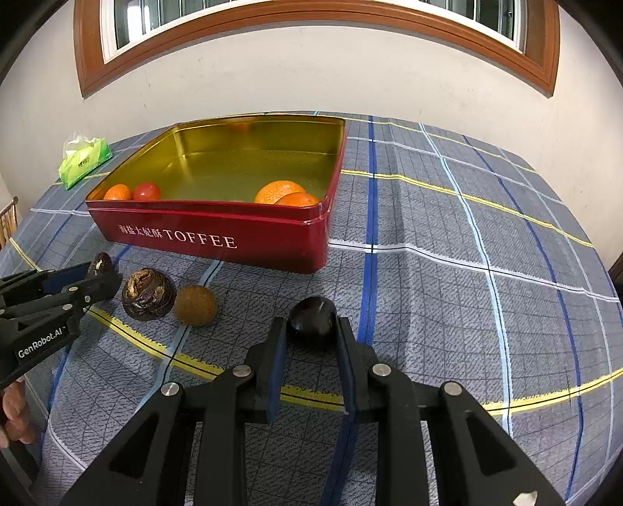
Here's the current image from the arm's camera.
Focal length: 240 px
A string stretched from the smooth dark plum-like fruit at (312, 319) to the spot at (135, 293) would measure 4.2in.
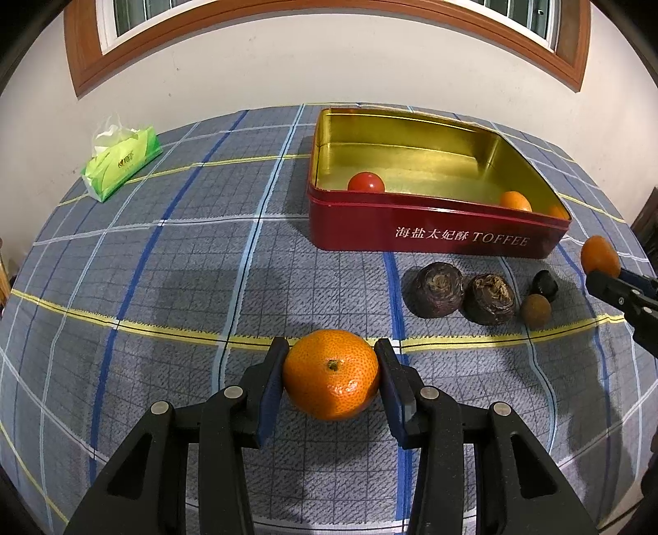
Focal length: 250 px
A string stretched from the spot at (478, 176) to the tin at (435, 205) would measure 6.9in.
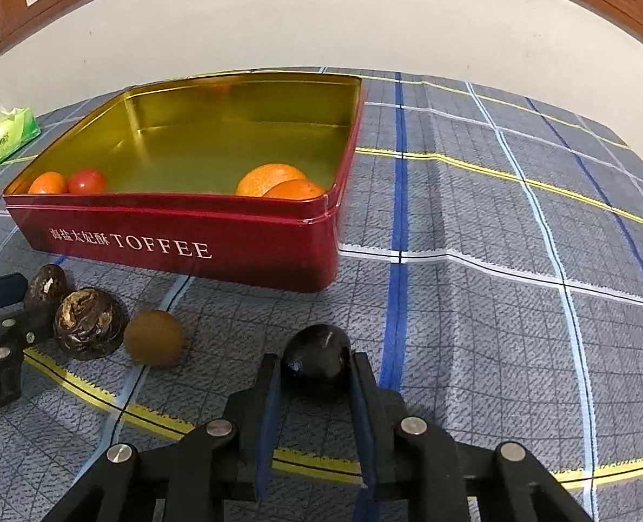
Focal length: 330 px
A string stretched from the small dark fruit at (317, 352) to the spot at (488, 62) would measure 24.1in.
